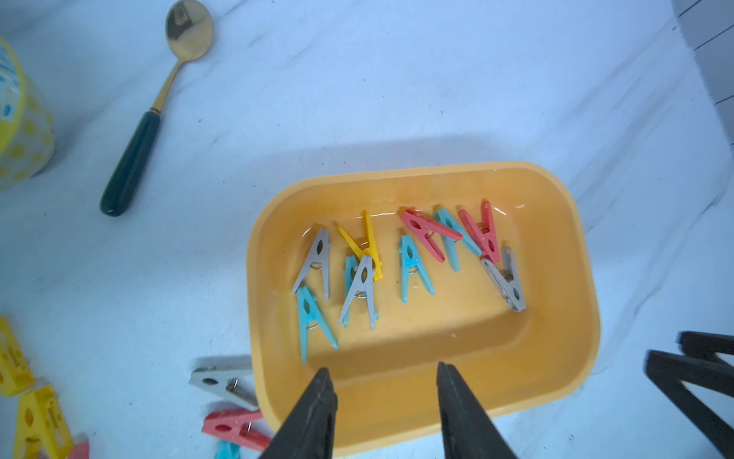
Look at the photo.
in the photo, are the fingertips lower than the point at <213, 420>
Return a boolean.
false
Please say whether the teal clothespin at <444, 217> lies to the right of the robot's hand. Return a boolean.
true
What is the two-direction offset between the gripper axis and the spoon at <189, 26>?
left 15.9cm, then up 13.4cm
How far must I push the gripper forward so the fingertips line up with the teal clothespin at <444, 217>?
15.4cm
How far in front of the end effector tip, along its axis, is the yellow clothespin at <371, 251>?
12.6cm
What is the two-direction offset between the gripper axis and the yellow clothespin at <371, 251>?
left 0.5cm, then down 2.6cm
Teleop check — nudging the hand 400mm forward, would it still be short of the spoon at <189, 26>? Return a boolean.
false
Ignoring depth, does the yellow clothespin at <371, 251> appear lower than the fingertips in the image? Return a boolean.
false
